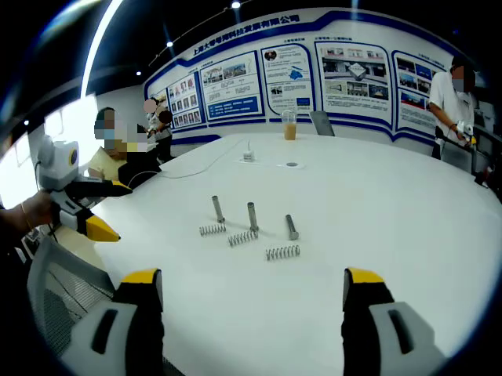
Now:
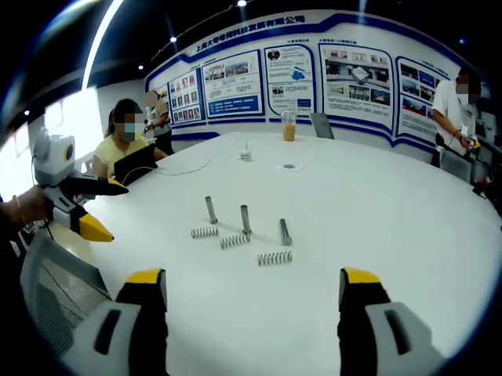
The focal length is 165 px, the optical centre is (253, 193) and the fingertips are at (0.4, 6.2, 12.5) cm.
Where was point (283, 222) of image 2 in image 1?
[289, 218]
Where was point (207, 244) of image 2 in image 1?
[215, 242]
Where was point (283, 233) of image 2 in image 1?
[290, 228]
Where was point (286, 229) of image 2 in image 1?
[293, 225]
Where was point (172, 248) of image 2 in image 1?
[180, 247]
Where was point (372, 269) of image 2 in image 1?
[374, 267]
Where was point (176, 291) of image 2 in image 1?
[181, 290]
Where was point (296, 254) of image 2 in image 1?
[304, 248]
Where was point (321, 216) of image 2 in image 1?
[326, 211]
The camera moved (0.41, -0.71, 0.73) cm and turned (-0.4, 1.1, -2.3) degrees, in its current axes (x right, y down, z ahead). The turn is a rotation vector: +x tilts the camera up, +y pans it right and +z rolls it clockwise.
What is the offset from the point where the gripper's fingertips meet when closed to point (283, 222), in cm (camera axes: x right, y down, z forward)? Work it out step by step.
Match in image 1: (289, 218)
Lens distortion: small
Without the rotation = (289, 218) rotated by (0.4, -1.1, 2.3) degrees = (285, 218)
Shift in y = 218 − 222 = -4 px, too small to triangulate
Depth by eye ≈ 29.4 cm
Right of the camera ≈ 5.5 cm
Down from the camera ≈ 5.3 cm
From the fingertips = (right, down, depth) − fingertips = (5.5, 5.3, 29.4) − (0.4, 6.2, 12.5) = (5.1, -0.9, 16.9) cm
Between the fingers? no
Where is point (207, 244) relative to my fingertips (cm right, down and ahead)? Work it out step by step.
Match in image 1: (215, 242)
Lens distortion: small
Without the rotation = (215, 242) rotated by (0.4, -1.1, 2.3) degrees = (210, 239)
Shift in y = 239 − 244 = -5 px, too small to triangulate
Depth by eye ≈ 27.4 cm
Right of the camera ≈ -8.2 cm
Down from the camera ≈ 9.0 cm
From the fingertips = (right, down, depth) − fingertips = (-8.2, 9.0, 27.4) − (0.4, 6.2, 12.5) = (-8.6, 2.8, 14.9) cm
Between the fingers? no
